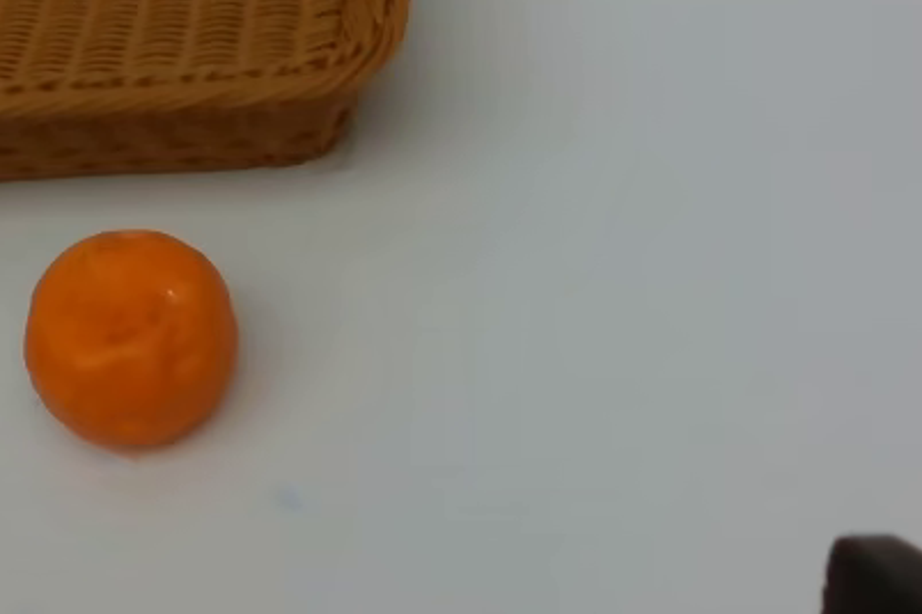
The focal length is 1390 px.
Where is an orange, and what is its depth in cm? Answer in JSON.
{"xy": [129, 337], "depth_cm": 44.5}
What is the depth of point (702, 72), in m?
0.570
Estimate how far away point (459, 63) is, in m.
0.592
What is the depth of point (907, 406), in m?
0.450
